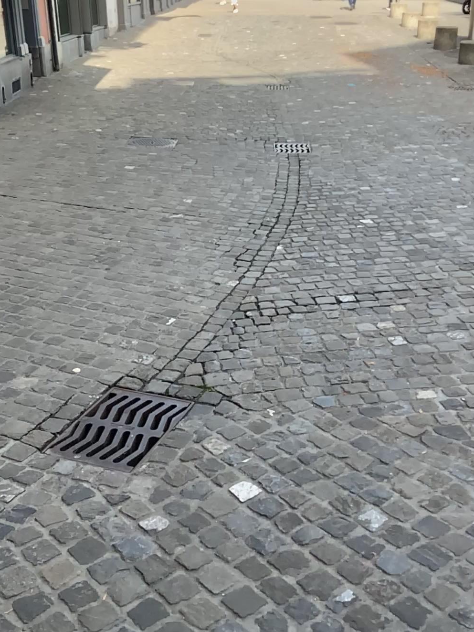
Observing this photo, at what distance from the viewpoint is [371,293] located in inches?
161

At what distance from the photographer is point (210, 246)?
480 centimetres

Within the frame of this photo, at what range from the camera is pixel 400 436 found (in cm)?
277

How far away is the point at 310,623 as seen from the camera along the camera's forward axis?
1.95 meters

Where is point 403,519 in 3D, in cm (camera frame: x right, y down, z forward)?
(51, 63, 232)

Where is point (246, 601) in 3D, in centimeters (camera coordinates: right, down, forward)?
(3, 77, 203)

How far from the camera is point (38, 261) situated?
4.55m

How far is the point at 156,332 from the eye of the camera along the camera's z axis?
3699mm

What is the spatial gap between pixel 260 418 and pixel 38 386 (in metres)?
0.96

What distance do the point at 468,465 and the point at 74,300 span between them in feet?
7.49

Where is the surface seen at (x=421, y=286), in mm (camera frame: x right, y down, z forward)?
(1015, -163, 4156)

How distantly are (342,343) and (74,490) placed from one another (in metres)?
1.51

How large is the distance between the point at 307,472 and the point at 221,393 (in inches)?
26.3

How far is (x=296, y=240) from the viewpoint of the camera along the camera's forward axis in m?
4.90

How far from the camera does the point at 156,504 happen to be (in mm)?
2467

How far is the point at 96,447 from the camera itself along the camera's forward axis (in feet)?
9.17
